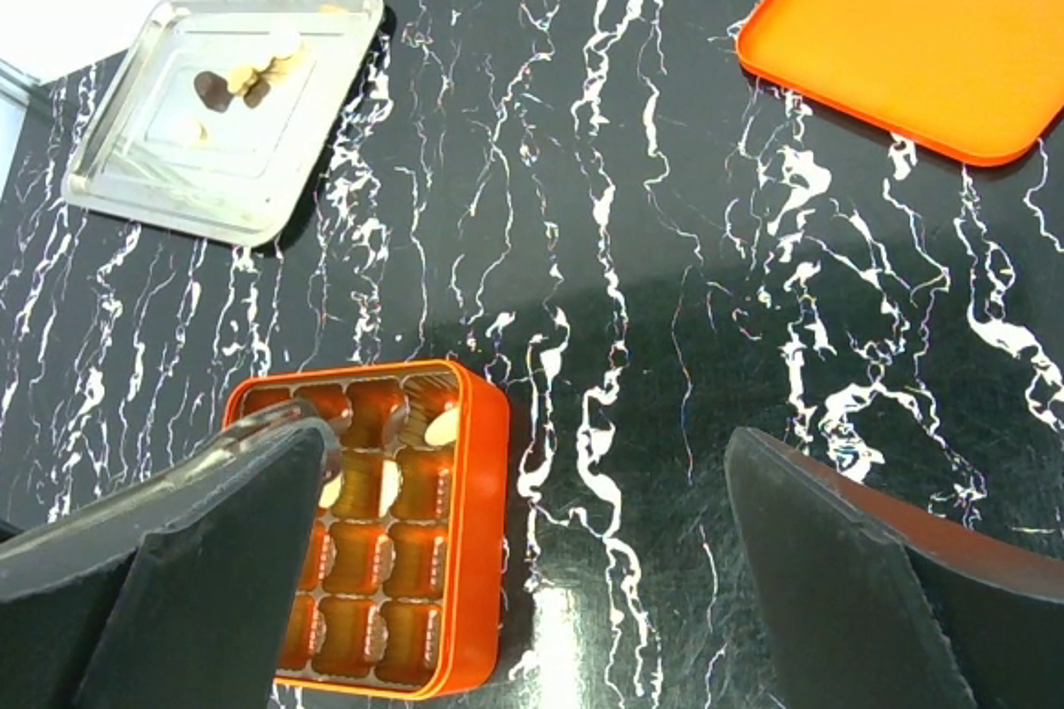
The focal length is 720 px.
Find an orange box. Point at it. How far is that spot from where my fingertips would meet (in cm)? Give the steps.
Where the fingertips would meet: at (520, 447), depth: about 14.9 cm
Orange box: at (398, 603), depth: about 41.3 cm
Ahead = object depth - fingertip depth = 41.3 - 14.9 = 26.4 cm
Right of the fingertips: about -7.4 cm
Down from the fingertips: about 12.5 cm
Total distance = sqrt(ahead^2 + right^2 + down^2) = sqrt(26.4^2 + (-7.4)^2 + 12.5^2) = 30.1 cm
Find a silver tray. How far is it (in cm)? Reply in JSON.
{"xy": [169, 154], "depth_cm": 69.9}
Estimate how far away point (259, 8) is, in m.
0.710
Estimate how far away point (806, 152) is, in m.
0.428
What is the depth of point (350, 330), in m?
0.531
